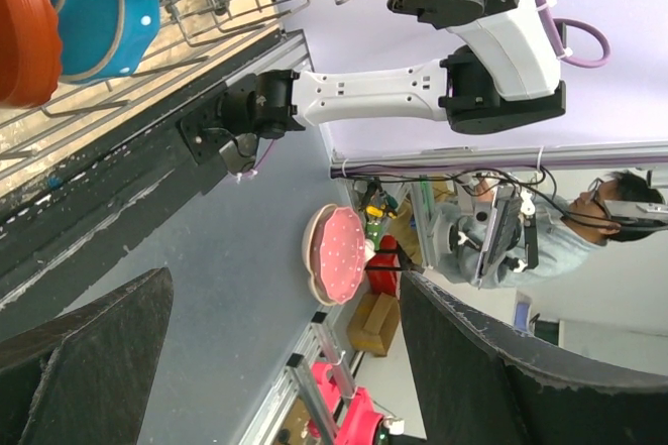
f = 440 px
Question: how far is the blue plate at <109, 13> in front of gripper along the direction its pointing
Use millimeters.
Answer: 212 mm

Question: how far is the blue plate at <109, 13> off the gripper centerline, left or right, in millimeters?
Answer: 127 mm to the left

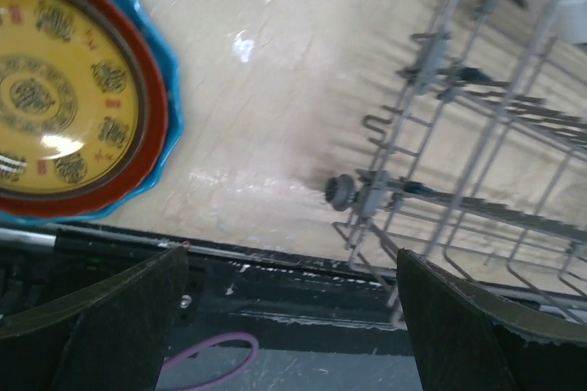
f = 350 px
Question: how far is the yellow plate at <52, 116> in front of gripper along the direction its pointing
Use millimeters.
Answer: 130 mm

Question: how far is the yellow plate at <52, 116> off the gripper centerline, left or right, in millimeters?
Answer: 176 mm to the left

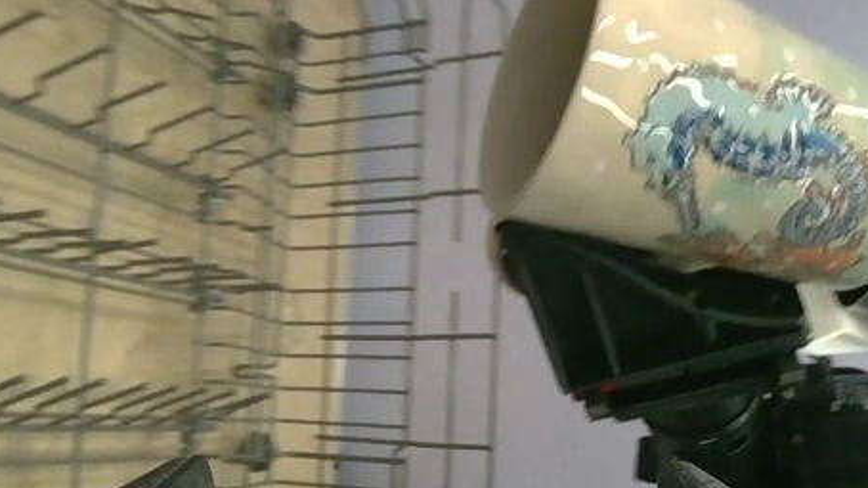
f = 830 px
Question: how far is the cream mug in front of gripper along the direction its pointing
Use millimeters.
Answer: 127 mm

Question: how far is the cream mug off the gripper centerline, left or right, in millimeters?
Answer: 72 mm to the right

